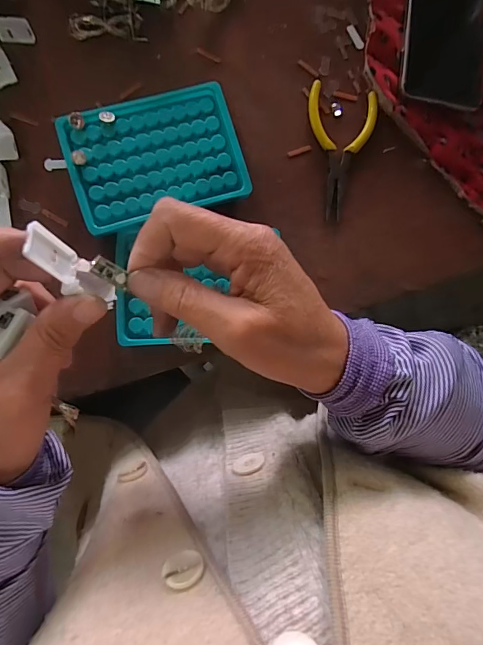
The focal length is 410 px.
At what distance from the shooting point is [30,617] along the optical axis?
0.820 ft

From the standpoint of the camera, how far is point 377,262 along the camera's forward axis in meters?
0.370

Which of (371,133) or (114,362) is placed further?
(371,133)

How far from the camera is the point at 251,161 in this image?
0.362m

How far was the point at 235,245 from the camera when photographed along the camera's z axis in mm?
192

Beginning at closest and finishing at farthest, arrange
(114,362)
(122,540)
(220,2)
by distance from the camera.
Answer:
(122,540)
(114,362)
(220,2)

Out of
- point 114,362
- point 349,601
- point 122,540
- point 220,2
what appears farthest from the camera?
point 220,2

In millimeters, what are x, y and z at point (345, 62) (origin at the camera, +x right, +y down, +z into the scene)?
(95, -237, 374)

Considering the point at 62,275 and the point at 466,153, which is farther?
the point at 466,153

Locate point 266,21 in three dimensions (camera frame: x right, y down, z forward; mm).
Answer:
(22, -271, 370)

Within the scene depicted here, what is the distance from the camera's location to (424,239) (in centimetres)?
37.7

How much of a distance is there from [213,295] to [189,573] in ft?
0.490

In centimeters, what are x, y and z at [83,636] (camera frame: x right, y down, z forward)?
(-7.8, 15.4, 20.1)

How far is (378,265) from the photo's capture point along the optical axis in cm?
37.0

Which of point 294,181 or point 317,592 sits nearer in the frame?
point 317,592

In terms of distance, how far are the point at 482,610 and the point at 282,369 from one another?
0.430ft

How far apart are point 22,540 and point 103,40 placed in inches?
15.04

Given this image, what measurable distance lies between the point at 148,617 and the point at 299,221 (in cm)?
29.6

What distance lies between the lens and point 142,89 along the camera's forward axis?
1.171ft

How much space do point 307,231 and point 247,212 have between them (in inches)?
2.15

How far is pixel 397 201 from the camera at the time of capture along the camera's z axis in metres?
0.370

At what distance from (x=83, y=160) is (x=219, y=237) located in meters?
0.187

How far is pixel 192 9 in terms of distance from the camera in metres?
0.359
